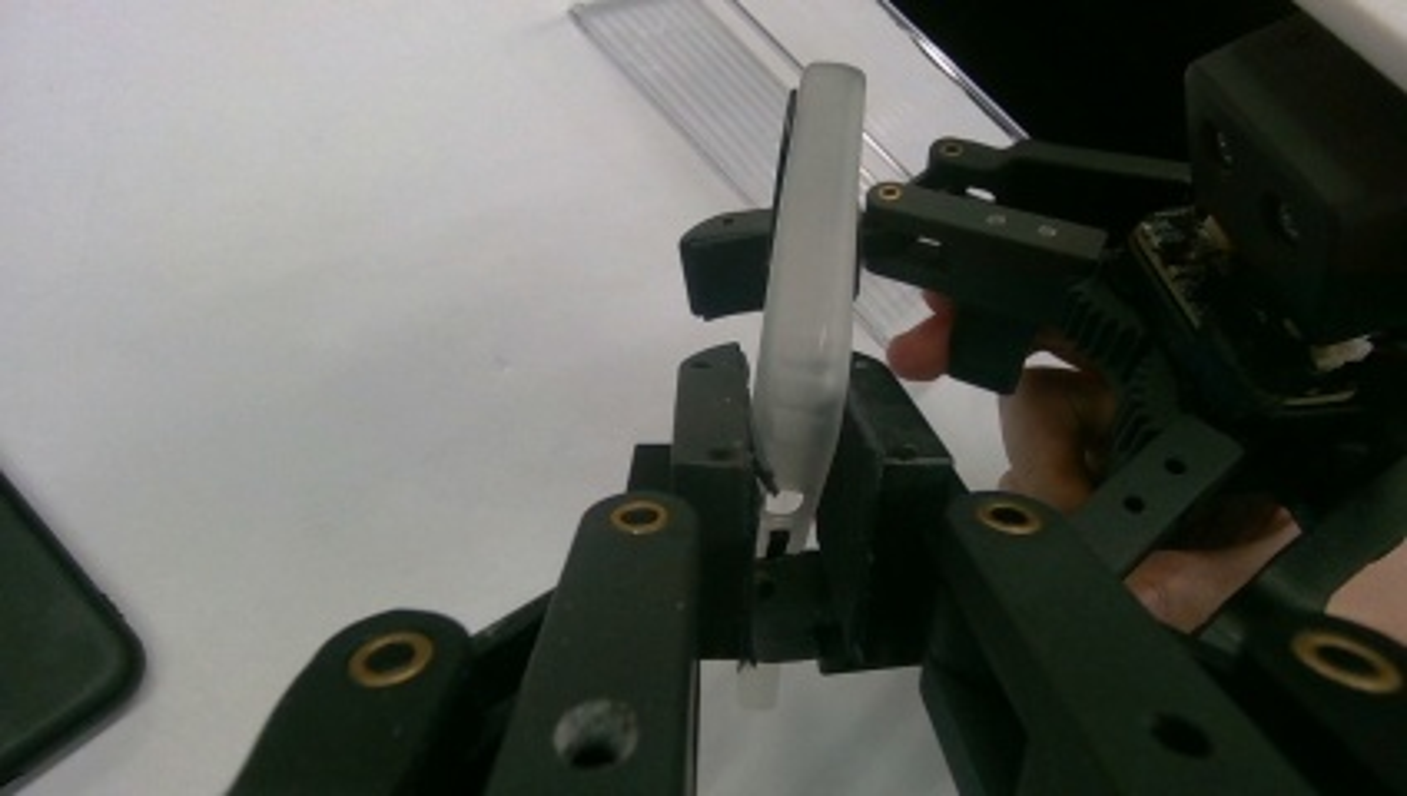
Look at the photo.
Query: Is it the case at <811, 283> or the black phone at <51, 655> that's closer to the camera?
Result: case
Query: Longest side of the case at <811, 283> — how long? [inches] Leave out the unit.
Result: 2.4
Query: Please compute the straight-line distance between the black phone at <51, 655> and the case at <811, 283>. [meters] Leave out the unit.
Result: 0.208
